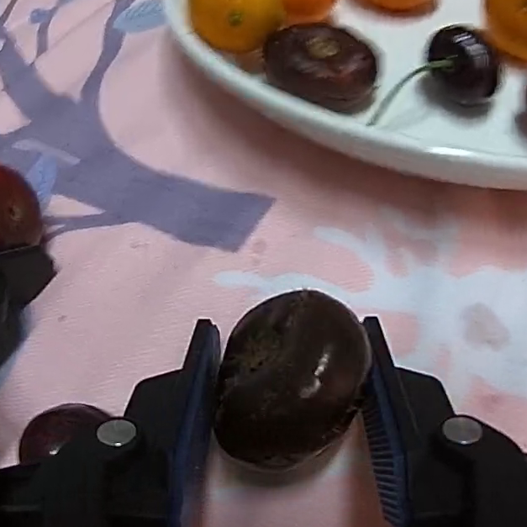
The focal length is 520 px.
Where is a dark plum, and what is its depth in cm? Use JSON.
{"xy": [291, 378], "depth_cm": 9.1}
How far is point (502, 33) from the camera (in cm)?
18.5
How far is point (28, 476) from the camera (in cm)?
6.8
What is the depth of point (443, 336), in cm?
13.1
